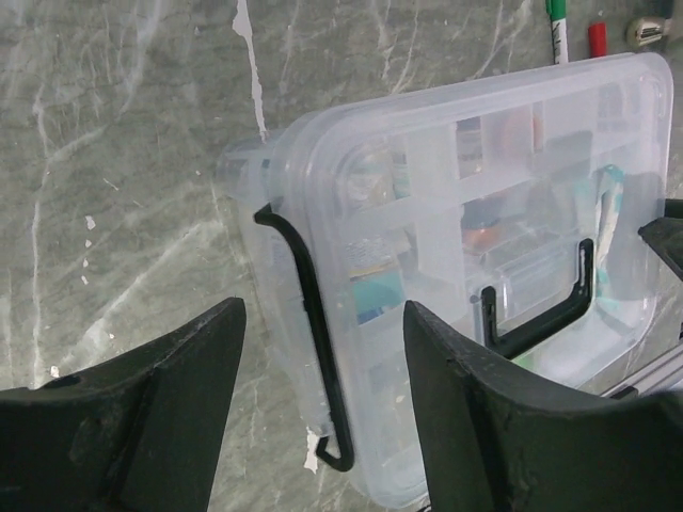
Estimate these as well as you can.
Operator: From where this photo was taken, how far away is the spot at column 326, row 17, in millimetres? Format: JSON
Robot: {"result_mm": 251}
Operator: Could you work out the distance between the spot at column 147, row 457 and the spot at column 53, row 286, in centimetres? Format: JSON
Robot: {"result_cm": 17.6}
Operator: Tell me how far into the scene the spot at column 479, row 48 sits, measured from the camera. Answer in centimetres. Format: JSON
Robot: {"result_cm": 31.4}
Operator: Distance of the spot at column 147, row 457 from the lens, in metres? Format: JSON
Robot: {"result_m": 0.077}
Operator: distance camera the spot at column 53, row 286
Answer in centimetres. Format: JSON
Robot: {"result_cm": 21.2}
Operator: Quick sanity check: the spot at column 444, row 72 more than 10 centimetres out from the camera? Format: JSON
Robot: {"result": true}
